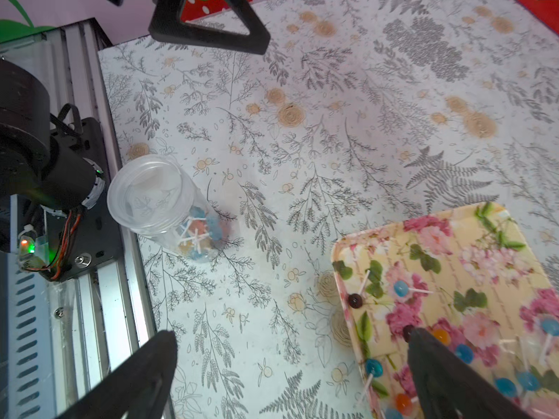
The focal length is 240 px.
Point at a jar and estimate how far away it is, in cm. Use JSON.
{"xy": [157, 203], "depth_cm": 16.7}
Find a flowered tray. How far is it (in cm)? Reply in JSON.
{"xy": [459, 254], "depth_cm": 26.8}
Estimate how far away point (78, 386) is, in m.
0.227
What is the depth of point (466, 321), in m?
0.243
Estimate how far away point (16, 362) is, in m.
0.233
